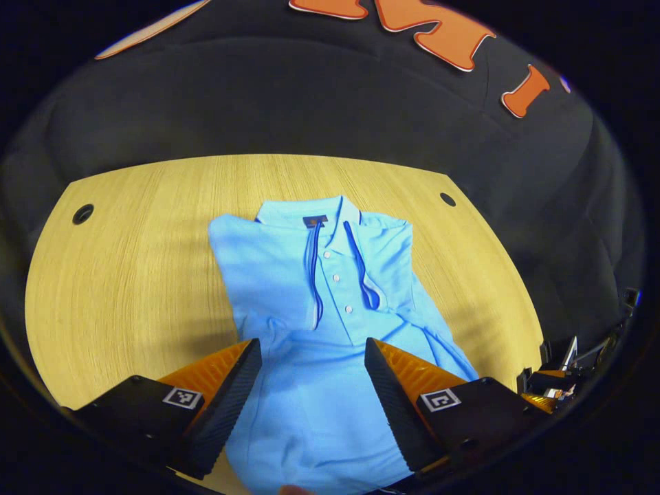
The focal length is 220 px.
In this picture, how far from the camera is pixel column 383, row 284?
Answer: 12 inches
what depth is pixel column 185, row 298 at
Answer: 8 inches
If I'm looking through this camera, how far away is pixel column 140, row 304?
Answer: 7 inches
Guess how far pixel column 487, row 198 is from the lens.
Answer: 26 inches
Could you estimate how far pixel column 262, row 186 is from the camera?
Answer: 14 inches
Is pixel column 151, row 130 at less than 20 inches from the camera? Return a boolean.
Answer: True
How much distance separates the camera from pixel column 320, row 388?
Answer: 8 inches
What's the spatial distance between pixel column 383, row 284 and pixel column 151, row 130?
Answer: 20 inches
